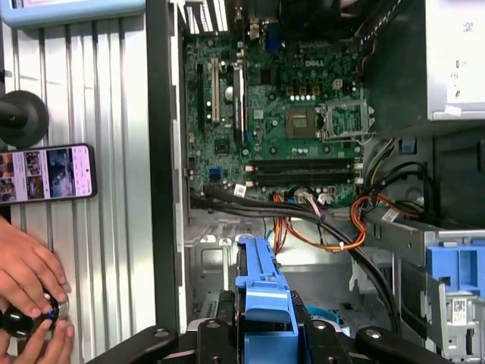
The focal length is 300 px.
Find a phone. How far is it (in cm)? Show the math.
Pixel: (51, 174)
Edge pixels: (44, 148), (48, 200)
Size in the image = √((48 - 44)² + (200 - 148)²) = 52 px
True size ≈ 7.6 cm
Depth = focal length · true size / size in the image = 300 · 7.6 / 52 = 43.8 cm
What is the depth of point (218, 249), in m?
0.439
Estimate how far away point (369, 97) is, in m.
0.407
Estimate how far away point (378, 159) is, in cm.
40.8
